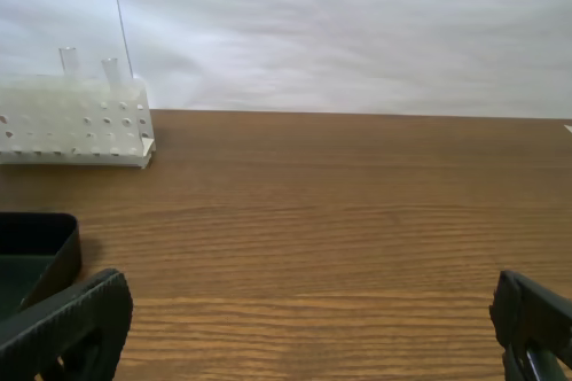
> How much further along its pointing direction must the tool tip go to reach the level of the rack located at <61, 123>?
11.7 inches.
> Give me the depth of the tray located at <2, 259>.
12.4 inches.
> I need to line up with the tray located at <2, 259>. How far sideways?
Left 10.7 inches.
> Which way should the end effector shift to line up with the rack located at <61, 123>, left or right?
Left.
